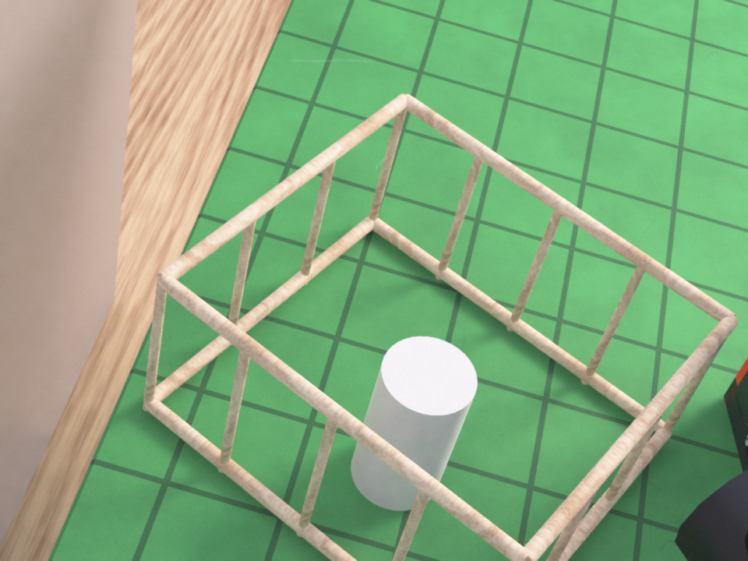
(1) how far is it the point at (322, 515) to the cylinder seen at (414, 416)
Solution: 7.7 cm
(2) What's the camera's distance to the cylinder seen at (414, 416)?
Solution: 59.8 cm
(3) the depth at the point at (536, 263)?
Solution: 69.5 cm
